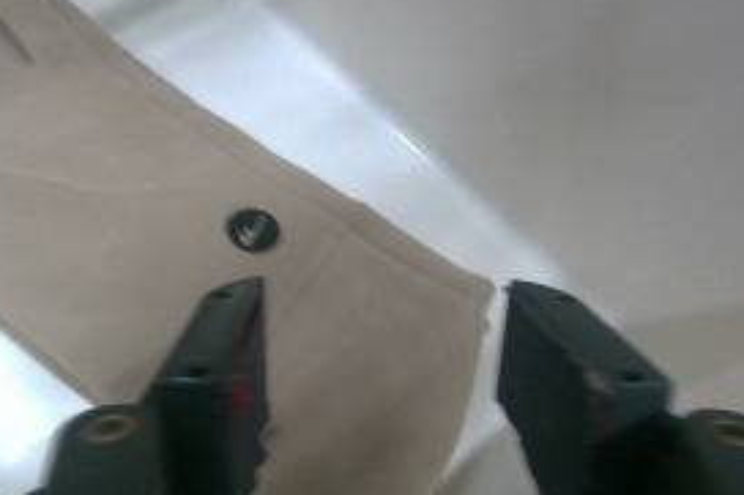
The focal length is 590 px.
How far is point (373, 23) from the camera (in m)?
0.190
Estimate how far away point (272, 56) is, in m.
0.216
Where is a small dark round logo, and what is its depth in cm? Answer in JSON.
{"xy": [253, 225], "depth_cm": 18.5}
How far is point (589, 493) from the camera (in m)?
0.077
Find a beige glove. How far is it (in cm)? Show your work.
Position in the image: (64, 181)
Endpoints: (40, 357), (213, 118)
Apparent size = √((213 − 40)² + (357 − 118)²) = 295 px
Physical size ≈ 9.4 cm
Depth = focal length × physical size ÷ apparent size = 590 × 9.4 ÷ 295 = 18.8 cm
